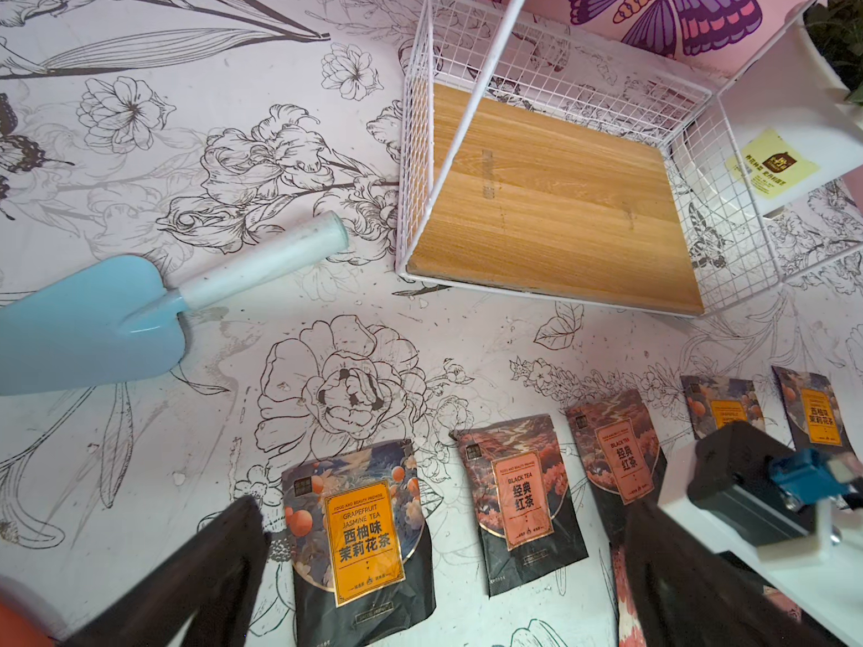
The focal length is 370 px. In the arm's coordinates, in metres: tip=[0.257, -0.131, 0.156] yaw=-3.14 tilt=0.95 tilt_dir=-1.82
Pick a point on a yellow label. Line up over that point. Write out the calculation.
Yellow label: pixel (366, 553)
Going straight down, the gripper lands at: (369, 505)
Error right in the image ~ 0.001 m
Error up in the image ~ -0.023 m
Image right, in the arm's axes = (cos(yaw), sin(yaw)) = (cos(-3.14), sin(-3.14)) = (-1.000, -0.002)
Image up, in the arm's axes = (-sin(yaw), cos(yaw)) = (0.002, -1.000)
Move = error right * image right + error up * image up = 0.001 * (-1.000, -0.002) + (-0.023) * (0.002, -1.000) = (-0.001, 0.023) m
New position = tip + move = (0.257, -0.131) + (-0.001, 0.023) = (0.256, -0.108) m
Distance to move = sqrt((-0.001)**2 + 0.023**2) = 0.023 m
Lined up before moving (within 0.02 m)? 0.023 >= 0.02, so no
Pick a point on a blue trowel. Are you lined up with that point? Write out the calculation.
Blue trowel: pixel (93, 332)
Going straight down, the gripper lands at: (369, 505)
Error right in the image ~ -0.156 m
Error up in the image ~ 0.081 m
Image right, in the arm's axes = (cos(yaw), sin(yaw)) = (cos(-3.14), sin(-3.14)) = (-1.000, -0.002)
Image up, in the arm's axes = (-sin(yaw), cos(yaw)) = (0.002, -1.000)
Move = error right * image right + error up * image up = -0.156 * (-1.000, -0.002) + 0.081 * (0.002, -1.000) = (0.156, -0.081) m
New position = tip + move = (0.257, -0.131) + (0.156, -0.081) = (0.413, -0.212) m
Distance to move = sqrt(0.156**2 + (-0.081)**2) = 0.176 m
Lined up (within 0.02 m)? 0.176 >= 0.02, so no
